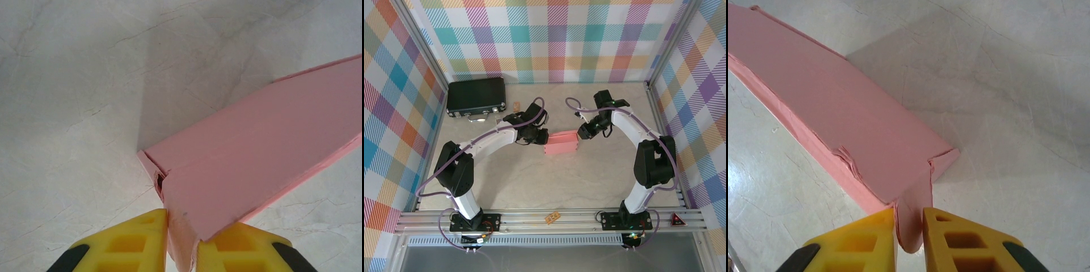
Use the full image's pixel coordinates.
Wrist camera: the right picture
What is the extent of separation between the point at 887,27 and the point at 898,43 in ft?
0.070

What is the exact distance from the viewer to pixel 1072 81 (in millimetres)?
168

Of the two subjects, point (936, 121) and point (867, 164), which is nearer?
point (867, 164)

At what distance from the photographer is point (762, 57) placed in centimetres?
11.2

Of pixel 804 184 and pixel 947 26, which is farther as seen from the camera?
pixel 804 184

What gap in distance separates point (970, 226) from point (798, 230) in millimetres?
248

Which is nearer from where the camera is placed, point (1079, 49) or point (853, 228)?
point (853, 228)

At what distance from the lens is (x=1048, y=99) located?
0.173 meters

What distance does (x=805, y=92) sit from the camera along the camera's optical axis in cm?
10.8

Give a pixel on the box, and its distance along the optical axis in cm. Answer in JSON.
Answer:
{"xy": [841, 113], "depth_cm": 10.7}

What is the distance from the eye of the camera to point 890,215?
82 millimetres

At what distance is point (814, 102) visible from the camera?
105 mm

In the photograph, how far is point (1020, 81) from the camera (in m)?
0.179

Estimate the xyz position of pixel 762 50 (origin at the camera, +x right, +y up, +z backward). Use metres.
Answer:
(-0.076, 0.045, -0.116)

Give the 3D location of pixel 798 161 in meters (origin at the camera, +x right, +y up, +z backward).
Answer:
(-0.125, -0.029, -0.255)

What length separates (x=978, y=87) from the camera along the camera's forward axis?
190 mm

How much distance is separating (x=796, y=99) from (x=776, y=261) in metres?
0.260

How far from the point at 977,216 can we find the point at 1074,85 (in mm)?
129
